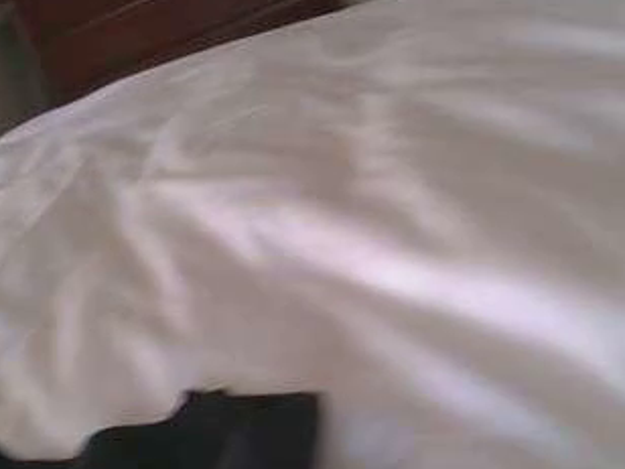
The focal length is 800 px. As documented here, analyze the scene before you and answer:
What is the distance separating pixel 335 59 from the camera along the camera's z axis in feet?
3.413

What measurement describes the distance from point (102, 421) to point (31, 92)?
2.971 m

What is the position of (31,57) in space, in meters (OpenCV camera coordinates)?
(-1.050, -0.652, 3.030)

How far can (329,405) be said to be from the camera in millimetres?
411

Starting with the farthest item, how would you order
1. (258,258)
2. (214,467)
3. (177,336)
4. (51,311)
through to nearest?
(51,311) > (258,258) > (177,336) > (214,467)

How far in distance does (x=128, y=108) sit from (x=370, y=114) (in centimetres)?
58.5

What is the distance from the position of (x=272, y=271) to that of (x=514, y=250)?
0.188m

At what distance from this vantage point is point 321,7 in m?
2.874

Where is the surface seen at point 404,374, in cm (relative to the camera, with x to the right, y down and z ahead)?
(4.8, 7.3, 41.0)

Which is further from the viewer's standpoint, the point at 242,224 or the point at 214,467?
the point at 242,224

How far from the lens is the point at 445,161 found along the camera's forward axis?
1.904 ft

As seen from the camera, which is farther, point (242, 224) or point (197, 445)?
point (242, 224)

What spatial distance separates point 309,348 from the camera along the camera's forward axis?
46.3 centimetres

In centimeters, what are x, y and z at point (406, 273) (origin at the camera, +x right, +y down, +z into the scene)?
(5.7, 2.4, 48.3)

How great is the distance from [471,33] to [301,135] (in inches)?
9.43

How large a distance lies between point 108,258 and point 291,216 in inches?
7.92

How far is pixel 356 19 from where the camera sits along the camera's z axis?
125.3 centimetres

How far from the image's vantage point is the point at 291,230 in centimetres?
59.7

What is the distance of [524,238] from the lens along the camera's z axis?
0.449 meters

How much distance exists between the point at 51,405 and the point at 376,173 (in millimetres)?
289

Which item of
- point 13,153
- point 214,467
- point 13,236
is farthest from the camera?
point 13,153

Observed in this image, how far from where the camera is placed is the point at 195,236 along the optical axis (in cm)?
67.6

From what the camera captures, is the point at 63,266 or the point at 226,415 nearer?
the point at 226,415
